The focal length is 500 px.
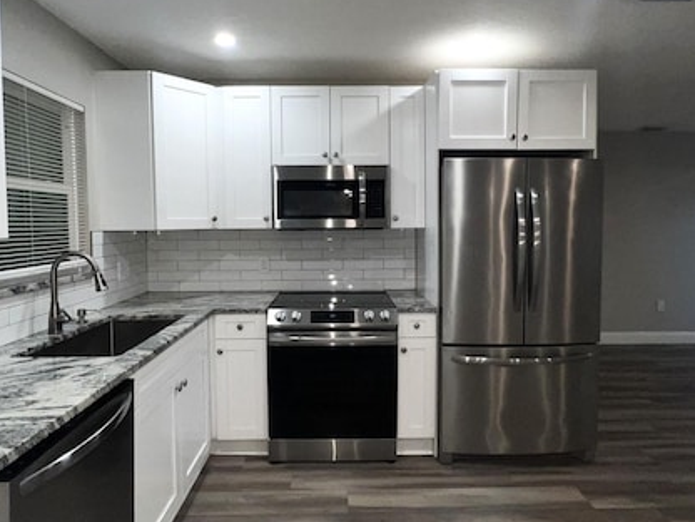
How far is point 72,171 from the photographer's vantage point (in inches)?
111

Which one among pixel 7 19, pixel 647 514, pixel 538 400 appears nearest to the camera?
pixel 7 19

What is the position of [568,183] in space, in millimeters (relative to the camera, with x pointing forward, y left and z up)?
(2883, -1281, 454)

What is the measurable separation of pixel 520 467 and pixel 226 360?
6.16ft

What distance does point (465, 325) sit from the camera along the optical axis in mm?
2947

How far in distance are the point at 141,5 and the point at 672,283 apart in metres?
6.02

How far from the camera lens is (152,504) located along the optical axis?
2046mm

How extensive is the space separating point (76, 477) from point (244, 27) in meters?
2.18

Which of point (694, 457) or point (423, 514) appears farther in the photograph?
point (694, 457)

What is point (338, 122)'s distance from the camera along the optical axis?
330 cm

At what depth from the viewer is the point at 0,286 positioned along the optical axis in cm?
211

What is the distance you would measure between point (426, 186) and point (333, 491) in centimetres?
190

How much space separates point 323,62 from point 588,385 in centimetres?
259

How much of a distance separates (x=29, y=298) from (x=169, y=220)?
38.0 inches

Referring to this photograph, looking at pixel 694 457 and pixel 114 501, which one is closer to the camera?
pixel 114 501

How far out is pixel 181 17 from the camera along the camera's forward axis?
243 cm

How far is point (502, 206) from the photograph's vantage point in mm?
2867

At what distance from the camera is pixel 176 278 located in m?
3.70

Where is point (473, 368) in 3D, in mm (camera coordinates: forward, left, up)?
(2972, -744, -632)

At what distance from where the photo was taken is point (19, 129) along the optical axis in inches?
90.7

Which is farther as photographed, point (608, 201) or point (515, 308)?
point (608, 201)

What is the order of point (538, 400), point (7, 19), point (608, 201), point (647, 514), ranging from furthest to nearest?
point (608, 201), point (538, 400), point (647, 514), point (7, 19)

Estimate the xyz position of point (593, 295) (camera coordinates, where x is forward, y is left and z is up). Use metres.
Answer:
(2.95, -1.45, -0.20)
